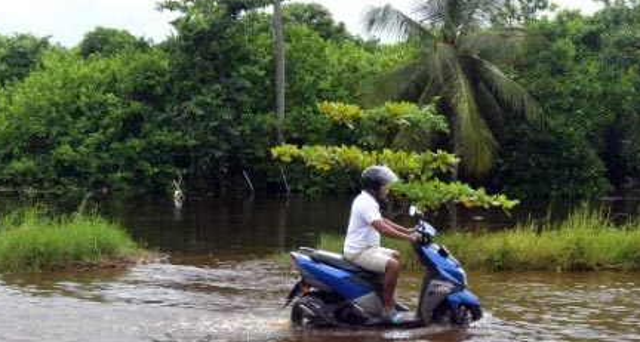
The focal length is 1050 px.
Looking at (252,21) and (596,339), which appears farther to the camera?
(252,21)

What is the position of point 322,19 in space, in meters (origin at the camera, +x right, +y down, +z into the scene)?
(0.11, -6.08, 42.26)

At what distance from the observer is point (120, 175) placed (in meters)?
35.4

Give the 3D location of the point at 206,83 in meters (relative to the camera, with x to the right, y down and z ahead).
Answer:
(-3.84, -2.99, 36.24)

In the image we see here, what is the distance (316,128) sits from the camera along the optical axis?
35813mm

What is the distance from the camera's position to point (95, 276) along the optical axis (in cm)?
1382

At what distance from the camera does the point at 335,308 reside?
9.79m

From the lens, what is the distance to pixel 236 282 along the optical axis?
13.8m

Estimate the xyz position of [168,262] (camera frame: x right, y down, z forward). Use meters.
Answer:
(-2.26, 1.37, 15.95)

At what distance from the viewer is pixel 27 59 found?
152 ft

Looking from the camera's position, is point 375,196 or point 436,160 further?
point 436,160

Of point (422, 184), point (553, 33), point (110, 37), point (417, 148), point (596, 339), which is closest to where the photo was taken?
point (596, 339)

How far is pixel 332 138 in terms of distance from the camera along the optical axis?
3627 centimetres

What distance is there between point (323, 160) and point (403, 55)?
69.6 ft

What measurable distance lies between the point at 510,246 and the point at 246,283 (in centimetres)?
372

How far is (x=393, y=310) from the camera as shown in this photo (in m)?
9.80

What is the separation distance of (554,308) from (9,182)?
29.6 m

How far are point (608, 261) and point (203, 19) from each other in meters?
23.7

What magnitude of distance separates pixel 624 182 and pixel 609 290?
88.6 feet

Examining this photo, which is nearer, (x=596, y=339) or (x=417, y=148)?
(x=596, y=339)

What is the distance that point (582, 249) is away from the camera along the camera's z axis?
47.1 feet

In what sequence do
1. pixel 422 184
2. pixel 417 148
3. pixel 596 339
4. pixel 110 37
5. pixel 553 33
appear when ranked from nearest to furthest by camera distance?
1. pixel 596 339
2. pixel 422 184
3. pixel 417 148
4. pixel 553 33
5. pixel 110 37

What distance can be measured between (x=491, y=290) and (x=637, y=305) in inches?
74.6
